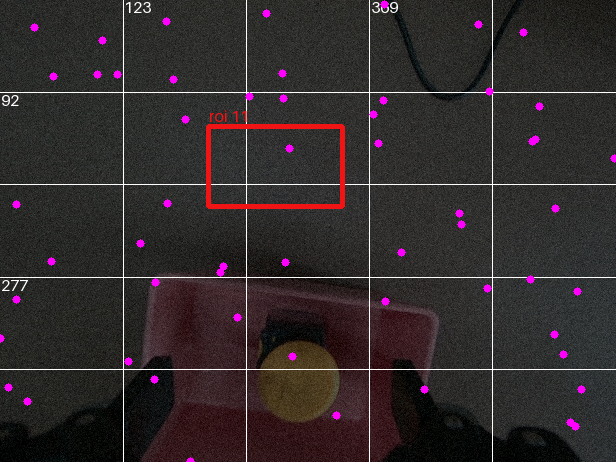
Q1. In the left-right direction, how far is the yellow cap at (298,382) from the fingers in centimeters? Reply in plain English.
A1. The left-right offset of the yellow cap at (298,382) with respect to the end effector is 0.5 centimetres right.

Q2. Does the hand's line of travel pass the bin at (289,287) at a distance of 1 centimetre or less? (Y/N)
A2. N

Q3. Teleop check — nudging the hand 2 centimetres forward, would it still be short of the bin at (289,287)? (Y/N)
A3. Y

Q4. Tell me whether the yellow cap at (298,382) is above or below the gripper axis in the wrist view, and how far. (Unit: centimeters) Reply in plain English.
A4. The up/down move of the end effector in its own frame that lines it up with the yellow cap at (298,382) is 1.1 centimetres down.

